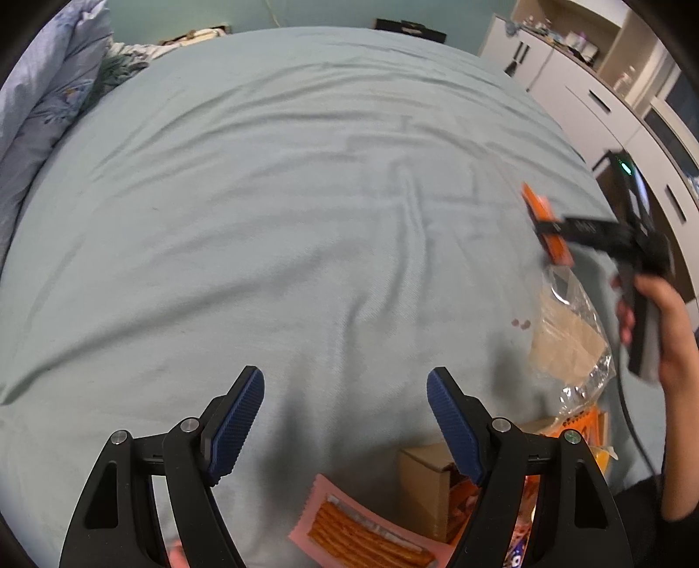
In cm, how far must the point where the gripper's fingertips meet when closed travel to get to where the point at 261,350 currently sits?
8.1

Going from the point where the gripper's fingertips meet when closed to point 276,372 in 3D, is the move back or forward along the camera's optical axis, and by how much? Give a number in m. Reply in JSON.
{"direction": "forward", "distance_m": 0.051}

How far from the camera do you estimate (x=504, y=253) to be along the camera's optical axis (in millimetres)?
243

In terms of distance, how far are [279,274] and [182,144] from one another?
0.230 meters

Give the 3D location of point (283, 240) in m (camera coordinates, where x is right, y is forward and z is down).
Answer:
(-0.052, 0.216, -0.048)

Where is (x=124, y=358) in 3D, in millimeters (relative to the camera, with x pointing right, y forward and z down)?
(-183, 164, 50)

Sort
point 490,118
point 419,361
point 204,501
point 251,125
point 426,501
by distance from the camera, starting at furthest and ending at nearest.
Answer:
point 490,118
point 251,125
point 419,361
point 426,501
point 204,501

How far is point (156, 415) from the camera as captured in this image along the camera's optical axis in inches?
6.08

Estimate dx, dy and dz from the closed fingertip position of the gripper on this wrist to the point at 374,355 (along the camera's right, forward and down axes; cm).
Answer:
(2.1, 6.4, 0.7)

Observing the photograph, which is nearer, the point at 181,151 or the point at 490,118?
the point at 181,151

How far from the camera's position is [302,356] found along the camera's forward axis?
18.8 cm

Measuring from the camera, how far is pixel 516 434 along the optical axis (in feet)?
0.214

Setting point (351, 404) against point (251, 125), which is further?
point (251, 125)

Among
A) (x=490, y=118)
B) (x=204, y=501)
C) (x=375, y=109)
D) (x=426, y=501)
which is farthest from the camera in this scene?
(x=490, y=118)

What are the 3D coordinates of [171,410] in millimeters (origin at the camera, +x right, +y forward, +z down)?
(-130, 158, 84)

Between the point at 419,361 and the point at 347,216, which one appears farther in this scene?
the point at 347,216

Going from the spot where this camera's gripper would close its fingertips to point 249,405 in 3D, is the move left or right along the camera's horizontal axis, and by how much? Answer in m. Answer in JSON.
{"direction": "left", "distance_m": 0.038}

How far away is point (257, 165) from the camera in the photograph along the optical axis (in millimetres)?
244

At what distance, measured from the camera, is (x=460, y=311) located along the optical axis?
0.705 feet

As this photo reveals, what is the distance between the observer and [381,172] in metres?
0.257

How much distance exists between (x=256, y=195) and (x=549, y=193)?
0.398 meters

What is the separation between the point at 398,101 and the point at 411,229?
24.8cm

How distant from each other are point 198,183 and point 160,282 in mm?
112

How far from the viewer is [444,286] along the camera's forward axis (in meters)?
0.221

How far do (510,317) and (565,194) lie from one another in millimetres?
287

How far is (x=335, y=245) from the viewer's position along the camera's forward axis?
0.221 meters

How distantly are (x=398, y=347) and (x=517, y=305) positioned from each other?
0.436 feet
